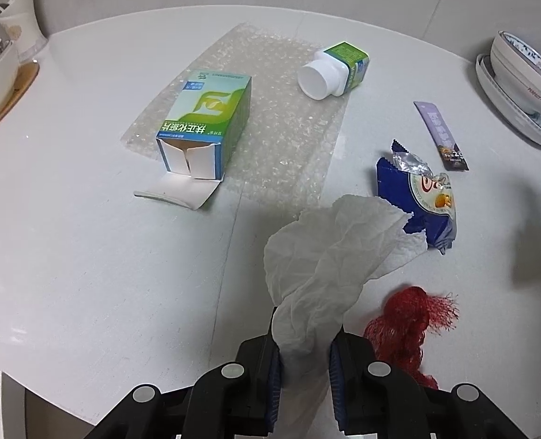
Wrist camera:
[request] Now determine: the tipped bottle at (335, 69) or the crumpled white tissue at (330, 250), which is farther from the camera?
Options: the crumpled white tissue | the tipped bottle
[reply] the tipped bottle
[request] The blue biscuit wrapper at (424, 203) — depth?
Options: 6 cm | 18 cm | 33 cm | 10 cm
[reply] 18 cm
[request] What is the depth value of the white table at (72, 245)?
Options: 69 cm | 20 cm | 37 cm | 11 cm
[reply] 20 cm
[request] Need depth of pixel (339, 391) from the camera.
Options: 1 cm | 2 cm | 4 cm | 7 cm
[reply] 7 cm
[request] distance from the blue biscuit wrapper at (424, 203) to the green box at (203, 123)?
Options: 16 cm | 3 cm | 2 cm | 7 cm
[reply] 16 cm
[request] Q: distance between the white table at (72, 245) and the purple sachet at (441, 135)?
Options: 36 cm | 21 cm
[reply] 36 cm
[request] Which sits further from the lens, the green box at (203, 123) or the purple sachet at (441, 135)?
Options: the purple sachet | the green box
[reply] the purple sachet
